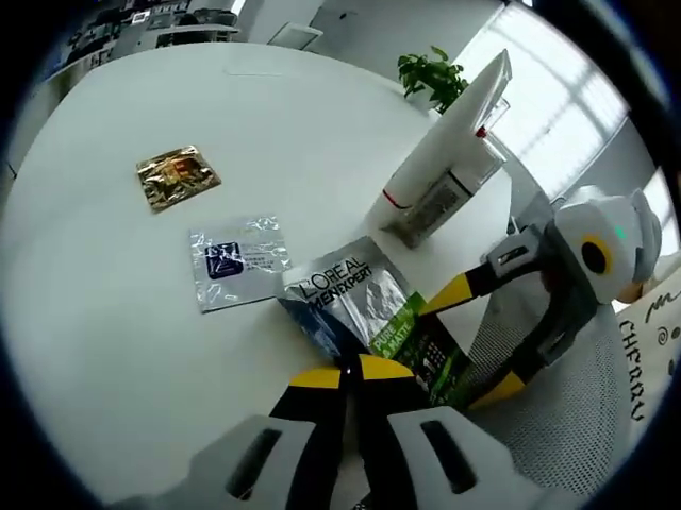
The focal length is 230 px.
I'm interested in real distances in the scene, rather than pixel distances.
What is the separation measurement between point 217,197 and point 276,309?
0.317ft

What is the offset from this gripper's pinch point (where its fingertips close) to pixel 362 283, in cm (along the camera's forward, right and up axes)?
(3.0, 1.4, 3.1)

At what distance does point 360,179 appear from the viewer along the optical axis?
240mm

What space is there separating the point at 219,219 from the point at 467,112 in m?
0.182

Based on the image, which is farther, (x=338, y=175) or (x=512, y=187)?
(x=512, y=187)

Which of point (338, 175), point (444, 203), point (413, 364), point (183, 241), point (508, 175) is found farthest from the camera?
point (508, 175)

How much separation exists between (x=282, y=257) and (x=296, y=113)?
24.6 cm

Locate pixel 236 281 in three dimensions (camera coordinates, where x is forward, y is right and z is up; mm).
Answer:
(123, -65, -16)

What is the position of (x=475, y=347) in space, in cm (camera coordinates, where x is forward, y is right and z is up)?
(18.2, 12.7, -9.2)

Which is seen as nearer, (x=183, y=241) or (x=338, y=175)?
(x=183, y=241)

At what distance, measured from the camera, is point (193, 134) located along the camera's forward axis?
168 millimetres

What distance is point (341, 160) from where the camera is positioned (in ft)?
0.802

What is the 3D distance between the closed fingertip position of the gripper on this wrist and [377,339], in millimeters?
27

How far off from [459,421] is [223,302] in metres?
0.124

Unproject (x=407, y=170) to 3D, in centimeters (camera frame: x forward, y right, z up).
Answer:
(16.1, 4.7, 6.5)

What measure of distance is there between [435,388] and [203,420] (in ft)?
0.504

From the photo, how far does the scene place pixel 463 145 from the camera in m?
0.131

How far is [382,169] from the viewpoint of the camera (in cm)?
27.9

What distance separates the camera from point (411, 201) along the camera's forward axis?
0.176 meters

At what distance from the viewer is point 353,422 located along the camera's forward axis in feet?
0.342

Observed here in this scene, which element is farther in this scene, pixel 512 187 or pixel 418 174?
pixel 512 187

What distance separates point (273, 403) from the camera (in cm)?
9.6

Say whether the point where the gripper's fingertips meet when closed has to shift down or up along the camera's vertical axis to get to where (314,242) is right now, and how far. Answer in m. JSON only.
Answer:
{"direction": "up", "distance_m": 0.059}

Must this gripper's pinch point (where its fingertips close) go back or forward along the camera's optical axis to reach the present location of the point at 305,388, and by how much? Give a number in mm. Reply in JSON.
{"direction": "back", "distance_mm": 47}

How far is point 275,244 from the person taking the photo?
0.147 m

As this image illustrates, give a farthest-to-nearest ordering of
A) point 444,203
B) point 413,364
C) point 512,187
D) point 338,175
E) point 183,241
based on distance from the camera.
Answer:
point 512,187, point 338,175, point 444,203, point 413,364, point 183,241

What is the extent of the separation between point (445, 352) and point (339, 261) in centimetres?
11.3
